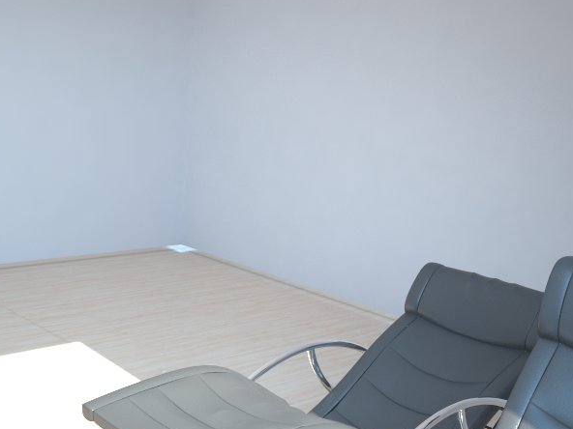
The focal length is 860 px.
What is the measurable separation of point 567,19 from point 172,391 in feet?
12.1

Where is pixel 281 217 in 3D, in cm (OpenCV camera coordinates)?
(-5, 3, 728)

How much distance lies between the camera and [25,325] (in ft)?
18.6

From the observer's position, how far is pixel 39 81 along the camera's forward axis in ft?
22.9

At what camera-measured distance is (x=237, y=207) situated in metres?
7.67

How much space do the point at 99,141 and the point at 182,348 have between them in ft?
8.81

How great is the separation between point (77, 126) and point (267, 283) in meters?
2.09

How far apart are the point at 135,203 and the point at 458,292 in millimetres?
4548

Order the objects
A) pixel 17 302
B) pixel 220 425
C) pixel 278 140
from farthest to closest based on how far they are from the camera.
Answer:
pixel 278 140 → pixel 17 302 → pixel 220 425

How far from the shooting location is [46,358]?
200 inches

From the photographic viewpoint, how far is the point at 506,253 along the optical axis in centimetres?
573

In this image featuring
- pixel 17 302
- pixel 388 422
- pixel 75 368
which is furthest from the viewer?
pixel 17 302

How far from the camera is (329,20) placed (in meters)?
6.74

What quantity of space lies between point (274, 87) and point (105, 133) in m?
1.54

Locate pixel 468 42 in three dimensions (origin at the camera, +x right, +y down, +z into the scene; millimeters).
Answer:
(1238, -1172, 5846)

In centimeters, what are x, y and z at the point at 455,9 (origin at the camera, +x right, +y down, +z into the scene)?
(116, -141, 591)

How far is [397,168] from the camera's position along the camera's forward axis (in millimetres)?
6352

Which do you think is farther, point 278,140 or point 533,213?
point 278,140

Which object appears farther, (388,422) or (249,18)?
(249,18)

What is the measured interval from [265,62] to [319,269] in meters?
1.82

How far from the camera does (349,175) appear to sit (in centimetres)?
669

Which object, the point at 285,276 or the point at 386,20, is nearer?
the point at 386,20

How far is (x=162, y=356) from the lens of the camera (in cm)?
528
